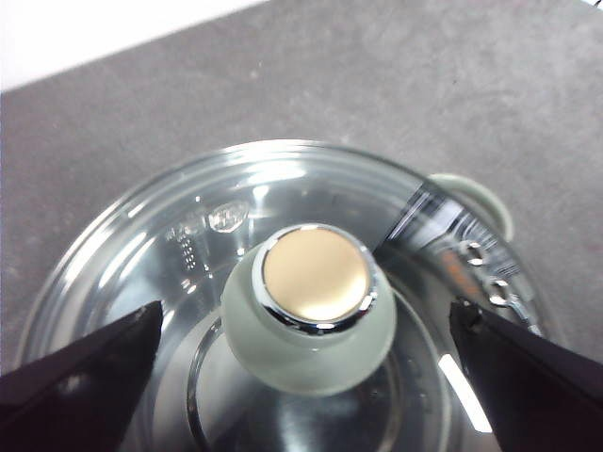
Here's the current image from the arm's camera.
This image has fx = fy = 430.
the knob at column 313, row 315 alignment move from the gripper axis (inches):
right: 0.1, then down: 0.5
the knob at column 313, row 315 depth along approach from the jaw tips (inches):
0.6
